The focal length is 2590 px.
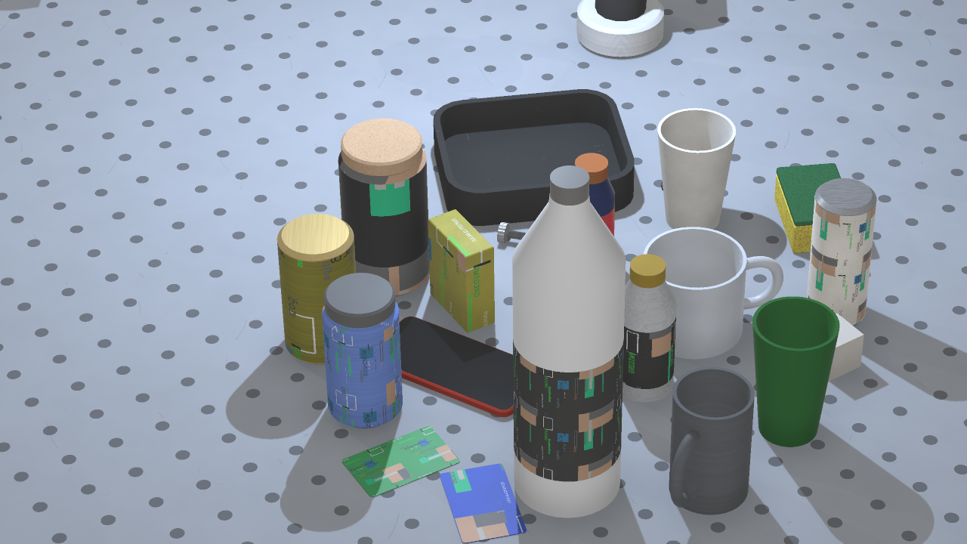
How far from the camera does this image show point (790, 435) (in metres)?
2.17

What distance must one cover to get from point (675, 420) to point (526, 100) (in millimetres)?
547

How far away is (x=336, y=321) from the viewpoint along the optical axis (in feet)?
7.03

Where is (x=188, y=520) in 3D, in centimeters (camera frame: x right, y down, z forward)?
(-24.1, 20.4, 212.1)

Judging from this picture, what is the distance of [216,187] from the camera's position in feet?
8.16

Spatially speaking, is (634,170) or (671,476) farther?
(634,170)

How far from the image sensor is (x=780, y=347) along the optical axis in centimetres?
210.9

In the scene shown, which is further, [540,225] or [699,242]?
[699,242]

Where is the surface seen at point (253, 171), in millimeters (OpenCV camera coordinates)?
(-223, -98, 2509)

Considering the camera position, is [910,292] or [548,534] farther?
[910,292]

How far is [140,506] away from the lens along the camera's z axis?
2.14 meters

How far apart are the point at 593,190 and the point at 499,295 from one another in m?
0.13

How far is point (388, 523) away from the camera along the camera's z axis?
211.5 centimetres

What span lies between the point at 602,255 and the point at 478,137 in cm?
58.4

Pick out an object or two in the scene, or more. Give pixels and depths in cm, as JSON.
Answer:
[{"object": "bolt", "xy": [508, 233], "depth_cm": 240.5}, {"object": "tray", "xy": [523, 150], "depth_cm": 252.5}]

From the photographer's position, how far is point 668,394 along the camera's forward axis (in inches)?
88.10

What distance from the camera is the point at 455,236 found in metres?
2.28

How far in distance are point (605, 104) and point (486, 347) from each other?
0.36 meters
